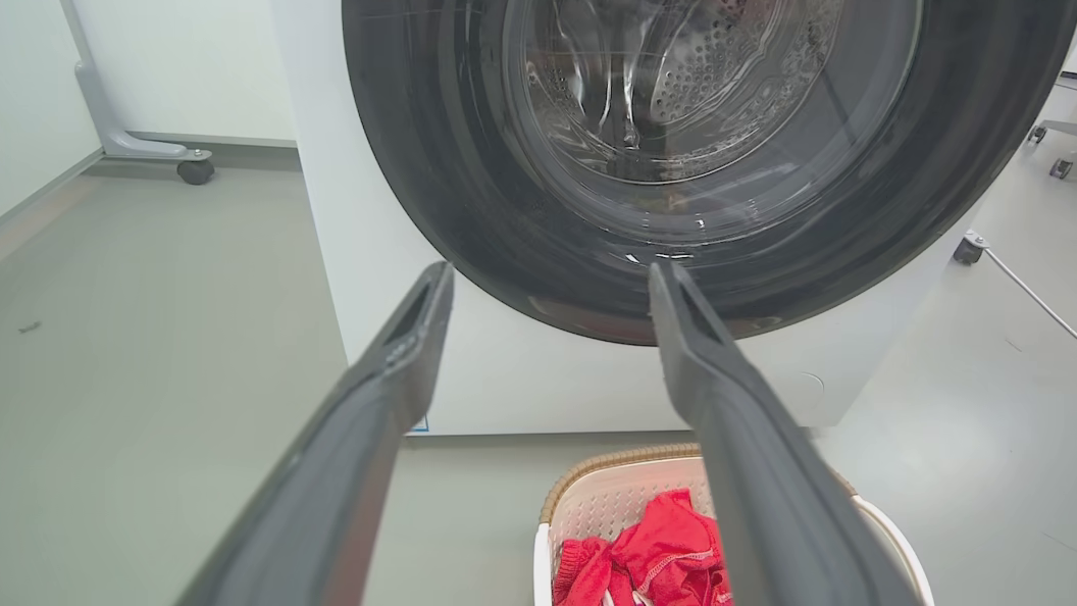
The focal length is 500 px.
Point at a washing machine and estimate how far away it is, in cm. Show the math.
Position in the image: (563, 107)
Edge pixels: (301, 153), (1011, 153)
Size in pixels = 1011 − 301 = 710 px
Actual size ≈ 56.9 cm
Distance = focal length × actual size ÷ size in pixels = 500 × 56.9 ÷ 710 = 40.1 cm
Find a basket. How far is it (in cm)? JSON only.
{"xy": [600, 497], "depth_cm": 49.1}
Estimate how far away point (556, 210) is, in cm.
42.3
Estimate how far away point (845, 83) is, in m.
0.41
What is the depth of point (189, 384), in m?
0.60
